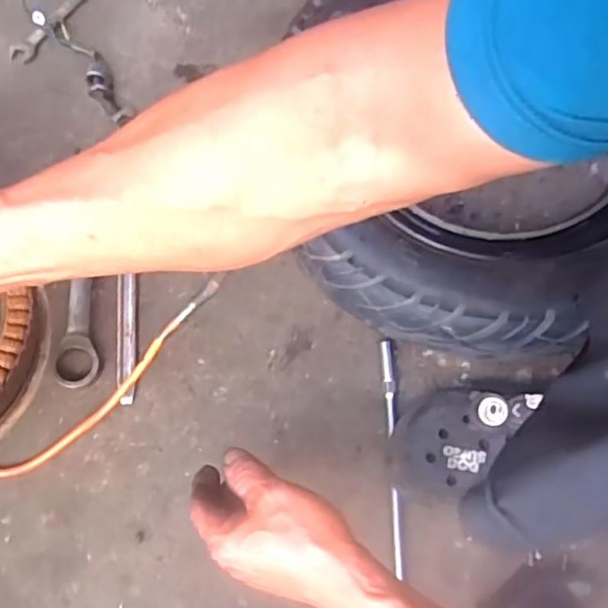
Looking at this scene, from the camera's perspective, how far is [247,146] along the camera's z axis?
267 millimetres

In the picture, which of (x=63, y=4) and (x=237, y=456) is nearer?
(x=237, y=456)

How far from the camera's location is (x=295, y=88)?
260 millimetres

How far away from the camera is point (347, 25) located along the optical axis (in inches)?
10.47

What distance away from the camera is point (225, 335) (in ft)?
1.88

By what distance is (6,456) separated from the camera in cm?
48.2

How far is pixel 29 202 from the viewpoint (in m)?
0.28

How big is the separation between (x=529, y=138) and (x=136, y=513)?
406mm

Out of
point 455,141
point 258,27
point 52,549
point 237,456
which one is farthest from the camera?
point 258,27

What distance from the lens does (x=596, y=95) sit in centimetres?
21.5

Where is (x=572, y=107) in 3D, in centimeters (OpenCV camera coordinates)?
(7.8, -5.7, 21.9)

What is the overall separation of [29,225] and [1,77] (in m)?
0.45

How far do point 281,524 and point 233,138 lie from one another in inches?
8.15

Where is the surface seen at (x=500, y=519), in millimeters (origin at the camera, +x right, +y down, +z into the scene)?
(63, 72, 209)

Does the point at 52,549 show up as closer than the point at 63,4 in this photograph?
Yes

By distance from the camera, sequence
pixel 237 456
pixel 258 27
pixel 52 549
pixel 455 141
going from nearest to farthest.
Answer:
pixel 455 141 < pixel 237 456 < pixel 52 549 < pixel 258 27

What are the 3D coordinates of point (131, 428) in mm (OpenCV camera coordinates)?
(-151, 108, 513)

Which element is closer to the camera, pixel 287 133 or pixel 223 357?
pixel 287 133

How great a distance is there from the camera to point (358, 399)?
22.47 inches

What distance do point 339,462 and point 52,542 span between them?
257mm

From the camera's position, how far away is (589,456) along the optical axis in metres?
0.19

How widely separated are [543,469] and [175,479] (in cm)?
37.3

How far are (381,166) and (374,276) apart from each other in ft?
0.79
